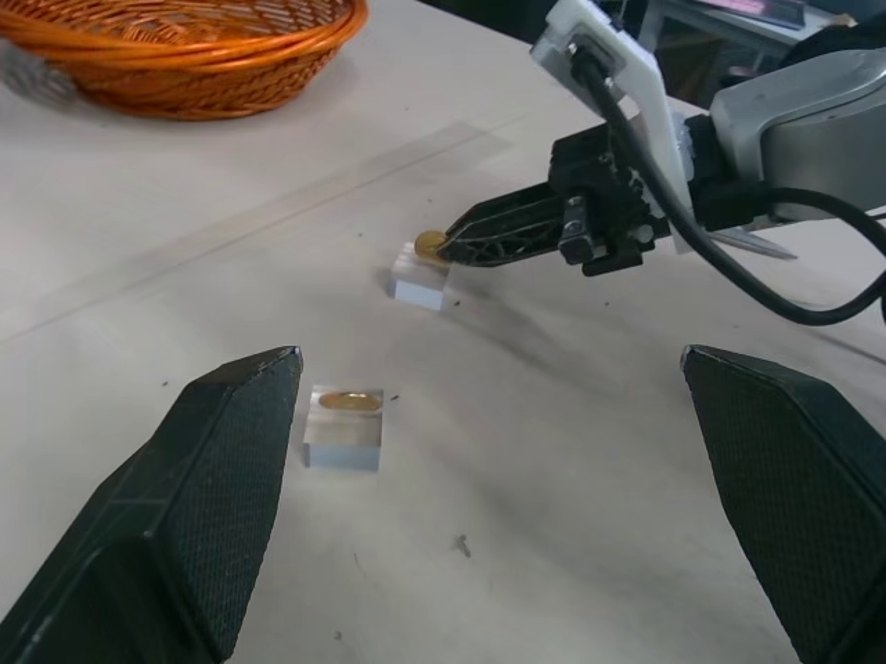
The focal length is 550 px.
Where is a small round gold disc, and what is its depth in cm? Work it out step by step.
Pixel: (334, 400)
Endpoints: (319, 401), (380, 401)
Apparent size = 380 - 319 = 61 px
Physical size ≈ 2.4 cm
Distance = focal length × physical size / apparent size = 550 × 2.4 / 61 = 21.6 cm
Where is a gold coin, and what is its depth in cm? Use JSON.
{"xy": [429, 241], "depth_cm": 29.0}
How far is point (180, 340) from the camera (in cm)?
24.4
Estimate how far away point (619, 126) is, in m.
0.18
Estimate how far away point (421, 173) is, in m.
0.38
